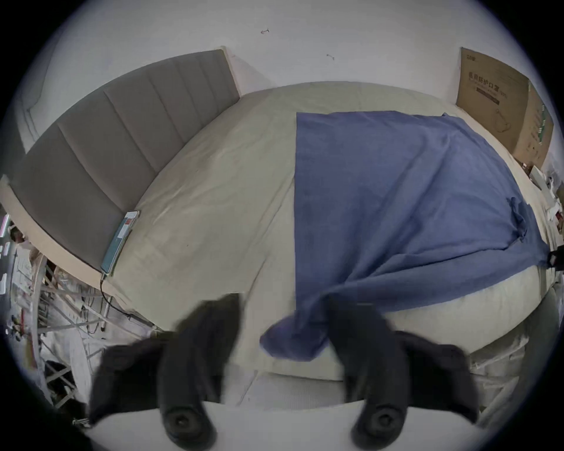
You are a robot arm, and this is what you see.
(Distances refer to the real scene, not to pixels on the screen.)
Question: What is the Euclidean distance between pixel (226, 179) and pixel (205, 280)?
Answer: Approximately 0.181 m.

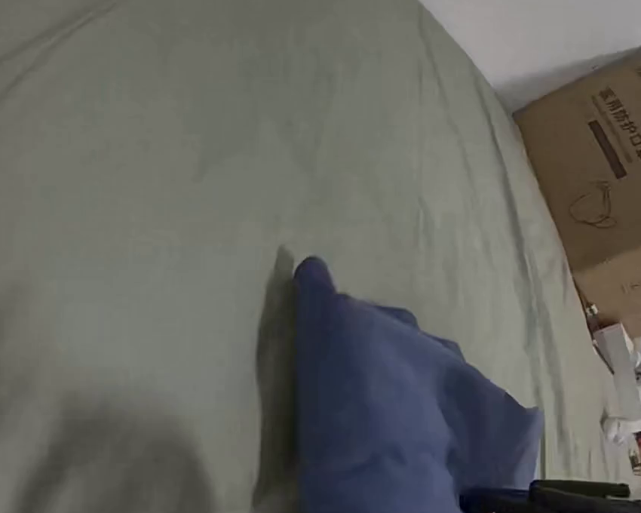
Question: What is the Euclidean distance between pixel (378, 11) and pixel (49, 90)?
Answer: Approximately 0.538 m.

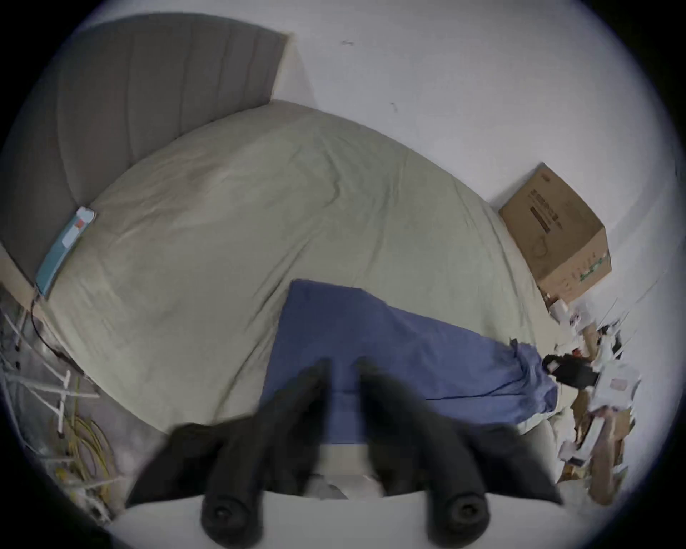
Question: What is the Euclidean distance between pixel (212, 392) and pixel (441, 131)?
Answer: Approximately 1.230 m.

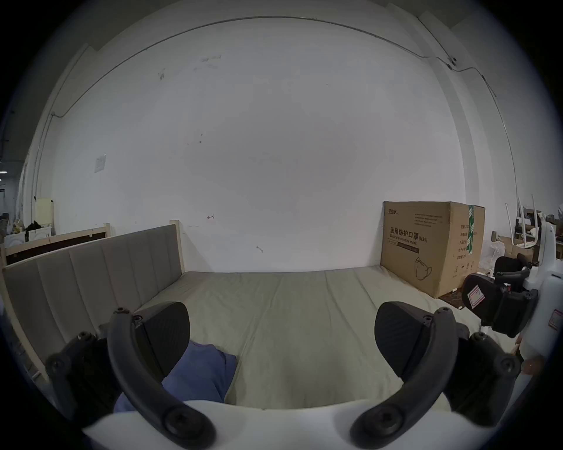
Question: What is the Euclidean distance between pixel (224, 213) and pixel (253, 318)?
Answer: Approximately 0.706 m.

